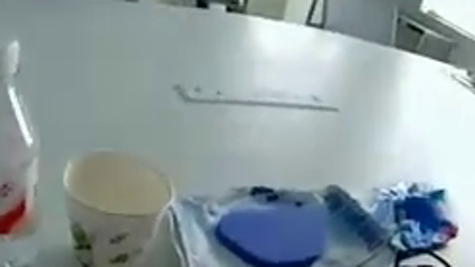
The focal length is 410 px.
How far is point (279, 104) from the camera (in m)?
0.632
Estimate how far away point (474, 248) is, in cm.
43.0
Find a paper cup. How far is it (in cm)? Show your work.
Location: (120, 194)
Endpoints: (80, 262), (133, 155)
Apparent span = √((133 - 80)² + (262 - 155)²) = 119 px
Actual span ≈ 8.4 cm
Distance = focal length · actual span / apparent span = 410 · 8.4 / 119 = 28.9 cm
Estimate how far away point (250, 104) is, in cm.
60.8
